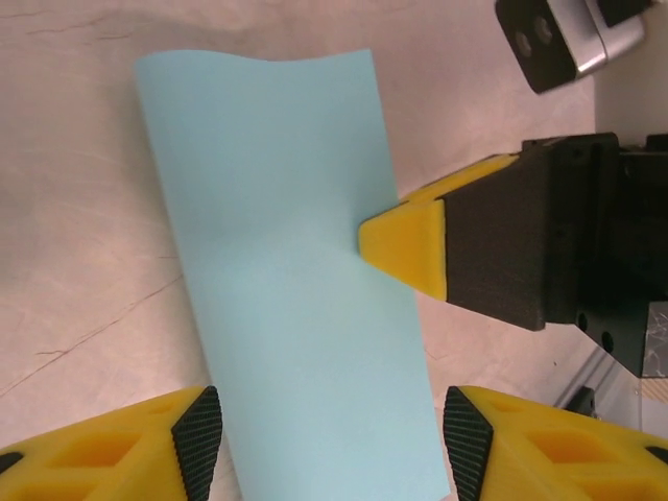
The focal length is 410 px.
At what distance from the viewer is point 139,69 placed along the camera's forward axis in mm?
130

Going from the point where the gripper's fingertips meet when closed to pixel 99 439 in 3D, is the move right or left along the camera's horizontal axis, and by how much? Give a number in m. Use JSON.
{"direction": "left", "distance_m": 0.040}

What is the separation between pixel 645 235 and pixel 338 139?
0.102m

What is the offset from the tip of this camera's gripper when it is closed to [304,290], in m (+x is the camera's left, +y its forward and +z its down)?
(0.010, 0.062, -0.021)

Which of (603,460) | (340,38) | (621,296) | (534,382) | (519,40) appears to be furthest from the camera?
(534,382)

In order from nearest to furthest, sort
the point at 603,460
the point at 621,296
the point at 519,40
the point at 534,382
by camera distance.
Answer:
the point at 603,460
the point at 621,296
the point at 519,40
the point at 534,382

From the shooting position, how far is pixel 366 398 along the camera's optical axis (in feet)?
0.556

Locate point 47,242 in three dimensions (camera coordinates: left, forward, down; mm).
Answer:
(88, 127, -3)

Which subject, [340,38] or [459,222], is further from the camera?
[340,38]

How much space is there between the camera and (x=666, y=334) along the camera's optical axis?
0.110m

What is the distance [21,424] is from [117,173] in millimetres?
85

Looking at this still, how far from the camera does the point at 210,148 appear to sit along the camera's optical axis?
0.448 ft

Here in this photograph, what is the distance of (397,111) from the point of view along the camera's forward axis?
0.225m

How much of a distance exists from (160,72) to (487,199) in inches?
4.36

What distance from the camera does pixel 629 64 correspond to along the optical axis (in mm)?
128

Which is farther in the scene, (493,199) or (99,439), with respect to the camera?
(493,199)

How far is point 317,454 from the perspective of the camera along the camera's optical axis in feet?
0.537

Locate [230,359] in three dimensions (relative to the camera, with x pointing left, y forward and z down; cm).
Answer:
(3.6, 15.0, 3.9)

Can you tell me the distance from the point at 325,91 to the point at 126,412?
123 millimetres

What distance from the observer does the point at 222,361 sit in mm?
150

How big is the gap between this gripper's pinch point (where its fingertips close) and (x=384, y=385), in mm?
86

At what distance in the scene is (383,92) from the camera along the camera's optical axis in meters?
0.217

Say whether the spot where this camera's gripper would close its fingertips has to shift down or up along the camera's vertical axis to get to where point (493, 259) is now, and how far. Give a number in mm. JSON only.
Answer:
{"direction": "up", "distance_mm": 33}

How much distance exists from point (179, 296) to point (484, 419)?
0.119 m

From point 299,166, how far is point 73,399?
0.110 meters

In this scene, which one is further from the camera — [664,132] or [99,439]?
[664,132]

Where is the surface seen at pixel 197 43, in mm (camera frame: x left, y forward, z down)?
(49, 152, -78)
